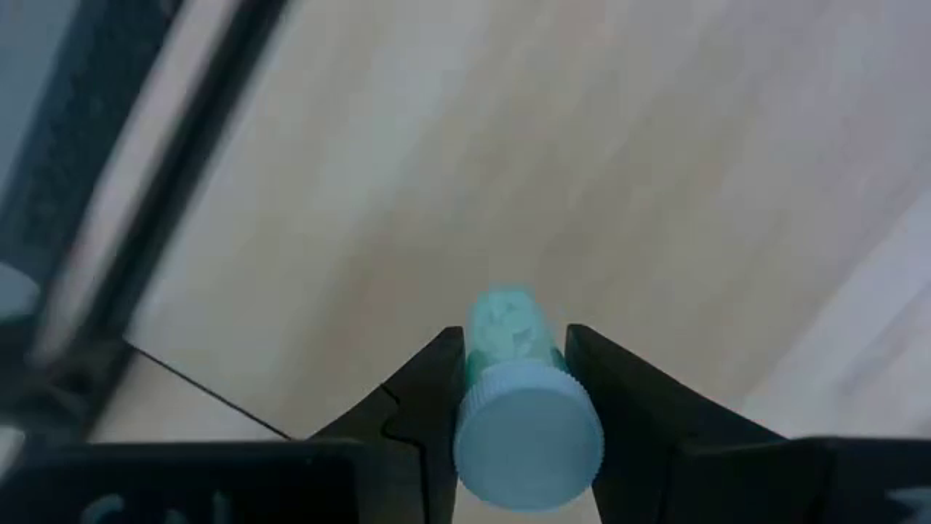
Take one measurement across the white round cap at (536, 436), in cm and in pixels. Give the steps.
Actual span ≈ 2.4 cm
Endpoints: (456, 436), (602, 436)
Span in the image = 602 - 456 = 146 px
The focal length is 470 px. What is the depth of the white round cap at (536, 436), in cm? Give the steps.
Depth = focal length · actual span / span in the image = 470 · 2.4 / 146 = 7.7 cm
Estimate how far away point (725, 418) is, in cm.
6.3
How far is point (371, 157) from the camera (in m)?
0.168
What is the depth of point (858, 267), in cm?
16.7
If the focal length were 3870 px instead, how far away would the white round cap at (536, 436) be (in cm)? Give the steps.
Depth = focal length · actual span / span in the image = 3870 · 2.4 / 146 = 63.6 cm
